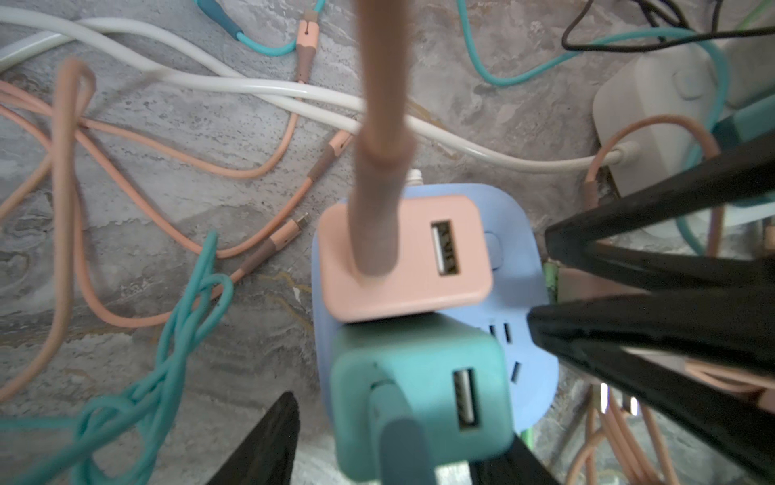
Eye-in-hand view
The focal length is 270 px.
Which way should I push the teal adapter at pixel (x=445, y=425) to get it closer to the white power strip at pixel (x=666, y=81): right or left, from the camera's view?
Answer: Right
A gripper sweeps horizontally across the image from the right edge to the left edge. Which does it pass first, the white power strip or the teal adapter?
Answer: The white power strip
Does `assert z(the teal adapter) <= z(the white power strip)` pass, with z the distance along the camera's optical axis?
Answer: Yes
